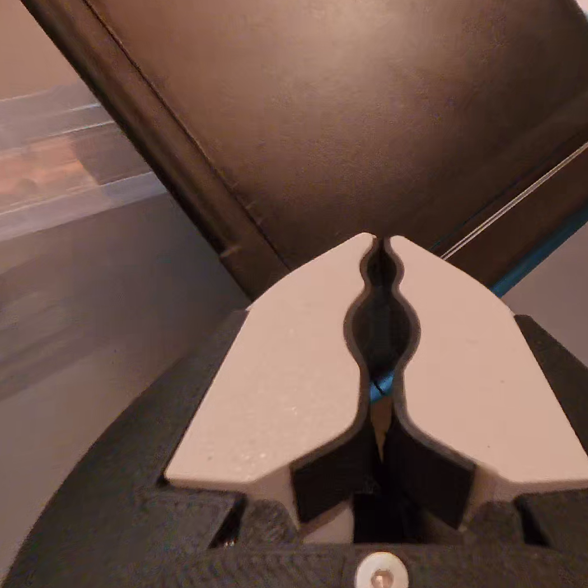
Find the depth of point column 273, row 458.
7.0 cm
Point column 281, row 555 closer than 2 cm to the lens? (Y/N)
N
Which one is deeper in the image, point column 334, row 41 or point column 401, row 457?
point column 334, row 41
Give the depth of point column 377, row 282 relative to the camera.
12.4 cm
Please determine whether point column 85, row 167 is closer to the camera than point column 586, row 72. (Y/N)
N
